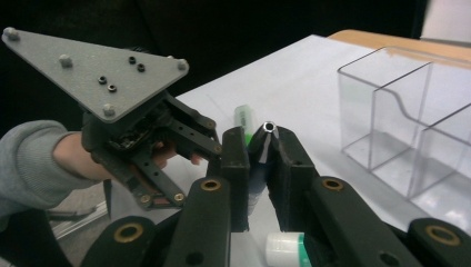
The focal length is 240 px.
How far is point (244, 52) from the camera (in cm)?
133.5
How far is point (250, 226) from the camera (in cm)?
23.5
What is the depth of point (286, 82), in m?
0.436
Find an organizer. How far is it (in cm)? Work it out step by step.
Location: (406, 86)
Endpoints: (404, 49), (404, 197)
Apparent size = 197 − 49 = 148 px
Physical size ≈ 13.1 cm
Depth = focal length × physical size / apparent size = 240 × 13.1 / 148 = 21.2 cm
